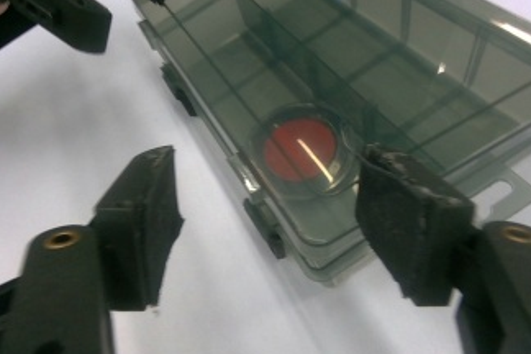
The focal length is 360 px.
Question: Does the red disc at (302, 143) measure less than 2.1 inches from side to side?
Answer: yes

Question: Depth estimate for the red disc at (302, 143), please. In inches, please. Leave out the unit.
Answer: 8.1

